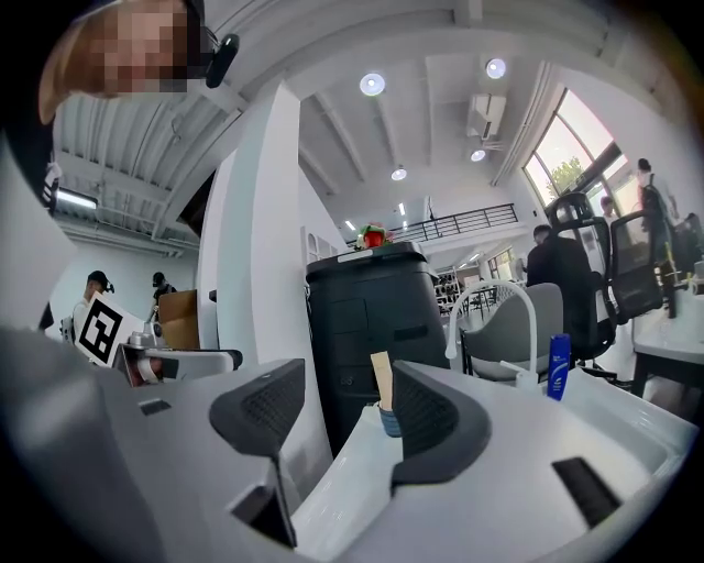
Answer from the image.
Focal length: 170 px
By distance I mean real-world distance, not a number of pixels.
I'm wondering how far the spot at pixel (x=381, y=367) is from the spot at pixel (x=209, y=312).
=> 127.2 cm
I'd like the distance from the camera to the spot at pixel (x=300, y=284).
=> 61.8 cm
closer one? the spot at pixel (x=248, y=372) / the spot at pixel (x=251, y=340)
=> the spot at pixel (x=248, y=372)
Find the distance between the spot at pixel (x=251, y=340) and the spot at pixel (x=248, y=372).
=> 40.3 cm
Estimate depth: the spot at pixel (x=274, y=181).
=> 55.7 cm
